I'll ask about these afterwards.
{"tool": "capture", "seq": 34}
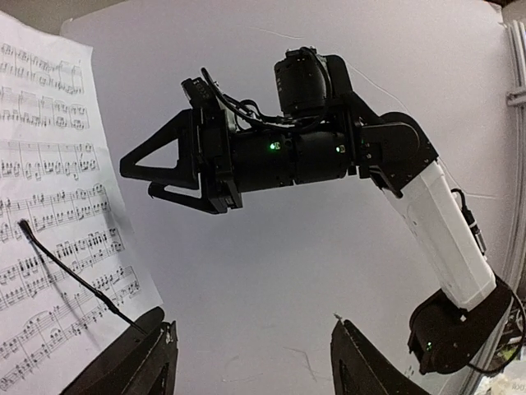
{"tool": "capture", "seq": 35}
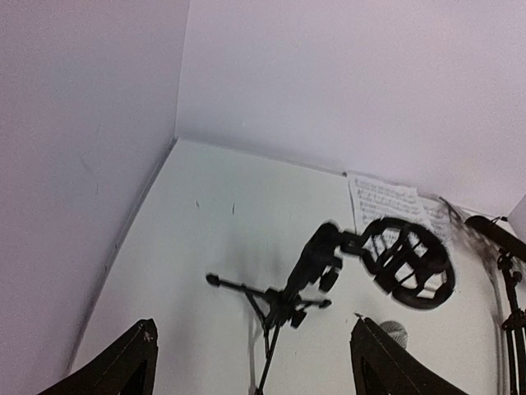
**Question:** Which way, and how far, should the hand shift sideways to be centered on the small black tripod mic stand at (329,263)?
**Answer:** right by 5.9 centimetres

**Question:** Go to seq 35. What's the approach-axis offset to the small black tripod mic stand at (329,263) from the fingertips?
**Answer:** about 10.9 centimetres

